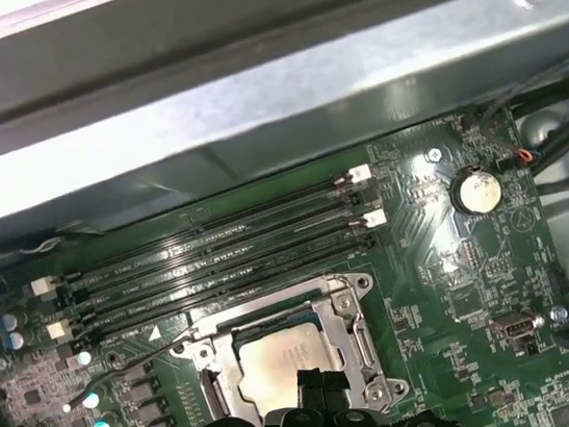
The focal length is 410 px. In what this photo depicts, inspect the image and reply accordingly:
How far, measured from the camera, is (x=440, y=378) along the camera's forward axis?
0.657 feet

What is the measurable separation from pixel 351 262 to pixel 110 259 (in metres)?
0.116

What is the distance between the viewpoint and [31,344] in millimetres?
200

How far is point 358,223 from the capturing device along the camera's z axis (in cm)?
19.2

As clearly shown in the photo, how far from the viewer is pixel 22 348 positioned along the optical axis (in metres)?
0.200

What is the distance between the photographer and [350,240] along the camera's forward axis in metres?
0.198

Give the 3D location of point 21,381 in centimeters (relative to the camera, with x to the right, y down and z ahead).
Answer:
(-12.9, 8.2, 20.0)

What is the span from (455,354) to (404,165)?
98mm

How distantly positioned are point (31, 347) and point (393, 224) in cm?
18.7

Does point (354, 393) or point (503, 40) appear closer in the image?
point (503, 40)

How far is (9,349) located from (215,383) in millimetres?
102

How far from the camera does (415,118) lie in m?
0.195

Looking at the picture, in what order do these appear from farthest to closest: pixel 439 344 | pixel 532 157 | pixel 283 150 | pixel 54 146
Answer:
pixel 439 344
pixel 532 157
pixel 283 150
pixel 54 146

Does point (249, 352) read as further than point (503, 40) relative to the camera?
Yes

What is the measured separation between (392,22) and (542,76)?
0.144 meters

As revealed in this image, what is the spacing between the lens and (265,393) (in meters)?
0.193

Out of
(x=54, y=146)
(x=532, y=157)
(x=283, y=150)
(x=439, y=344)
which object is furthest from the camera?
(x=439, y=344)

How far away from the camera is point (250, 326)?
196 mm

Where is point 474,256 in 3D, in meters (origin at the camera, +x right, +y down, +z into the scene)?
(0.095, 0.022, 0.200)

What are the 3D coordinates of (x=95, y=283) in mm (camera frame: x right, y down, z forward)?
(-90, 34, 197)

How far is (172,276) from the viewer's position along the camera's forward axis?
0.199 m

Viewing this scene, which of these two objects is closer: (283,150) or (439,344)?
(283,150)

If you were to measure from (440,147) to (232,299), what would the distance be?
12.6 cm
